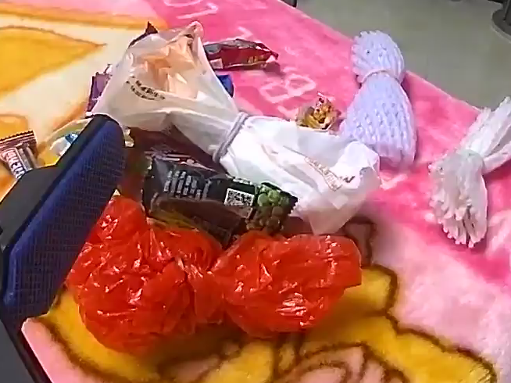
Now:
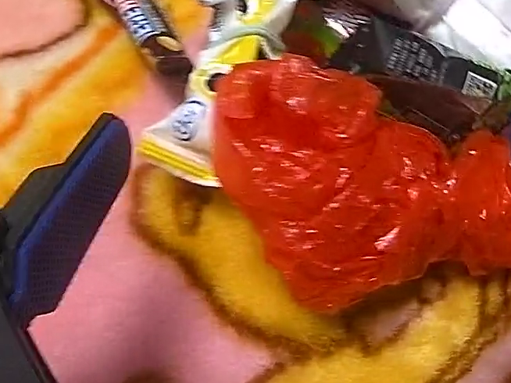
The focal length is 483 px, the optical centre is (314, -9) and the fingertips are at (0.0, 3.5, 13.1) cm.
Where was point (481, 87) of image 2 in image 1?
[240, 199]
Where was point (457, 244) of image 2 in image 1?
[220, 312]
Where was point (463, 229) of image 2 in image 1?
[222, 301]
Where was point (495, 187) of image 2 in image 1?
[254, 270]
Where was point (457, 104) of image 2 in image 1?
[227, 212]
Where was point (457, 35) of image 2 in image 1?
[239, 160]
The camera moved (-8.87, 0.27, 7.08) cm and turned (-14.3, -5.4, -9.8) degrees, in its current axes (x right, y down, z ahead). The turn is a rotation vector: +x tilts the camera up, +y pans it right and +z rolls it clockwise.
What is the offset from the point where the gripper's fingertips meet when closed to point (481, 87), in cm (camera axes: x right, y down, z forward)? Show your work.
In image 1: (240, 199)
Lens distortion: too large to triangulate
Estimated depth ≈ 17.0 cm
Right of the camera ≈ 6.2 cm
Down from the camera ≈ 3.6 cm
Offset = (right, down, depth) − fingertips = (6.2, 3.6, 17.0) − (0.0, 3.5, 13.1) = (6.2, 0.1, 3.9) cm
If I closed now, would that point be between the fingertips? no
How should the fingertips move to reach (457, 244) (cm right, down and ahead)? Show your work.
In image 1: (220, 312)
Lens distortion: too large to triangulate
Estimated depth ≈ 13.6 cm
Right of the camera ≈ 4.6 cm
Down from the camera ≈ 8.2 cm
Offset = (right, down, depth) − fingertips = (4.6, 8.2, 13.6) − (0.0, 3.5, 13.1) = (4.6, 4.7, 0.5) cm
If I closed now, would that point be between the fingertips? no
